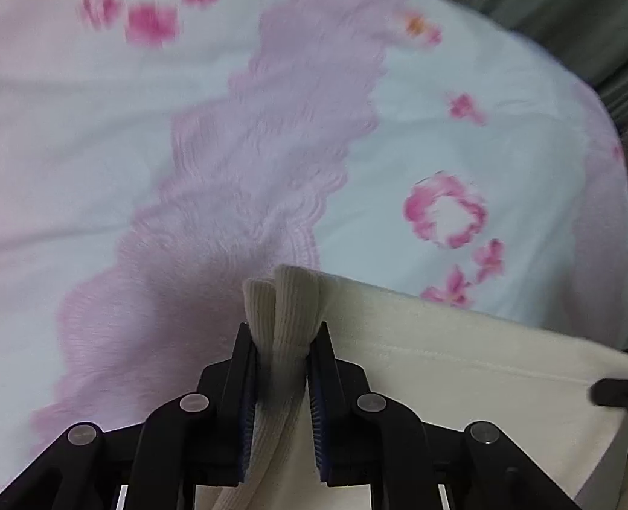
Is point (110, 398) or point (116, 484) the nearer one? point (116, 484)
Is point (449, 13) or the pink flowered bedspread at (45, 143) the nearer one? pink flowered bedspread at (45, 143)
Is point (337, 429) or point (92, 185) the nearer one? point (337, 429)
